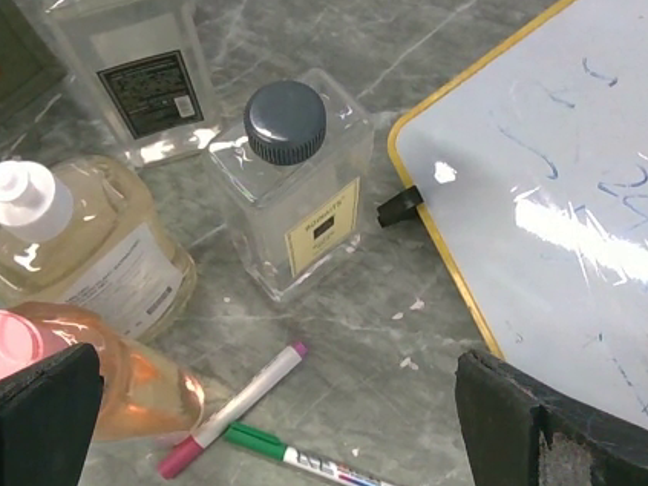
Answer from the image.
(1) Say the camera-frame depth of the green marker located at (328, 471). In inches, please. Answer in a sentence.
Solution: From the viewpoint of this photo, the green marker located at (328, 471) is 14.4 in away.
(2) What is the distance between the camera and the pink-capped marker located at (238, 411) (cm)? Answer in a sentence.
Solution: Relative to the camera, the pink-capped marker located at (238, 411) sits at a depth of 38.2 cm.
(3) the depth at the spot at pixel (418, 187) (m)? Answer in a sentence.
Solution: The estimated depth of the spot at pixel (418, 187) from the camera is 0.414 m.
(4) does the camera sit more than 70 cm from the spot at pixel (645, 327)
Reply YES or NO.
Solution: NO
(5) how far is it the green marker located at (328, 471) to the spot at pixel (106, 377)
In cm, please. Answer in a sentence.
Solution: In the real scene, the green marker located at (328, 471) and the spot at pixel (106, 377) are separated by 18.1 cm, point to point.
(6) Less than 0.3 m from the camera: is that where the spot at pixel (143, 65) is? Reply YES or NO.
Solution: NO
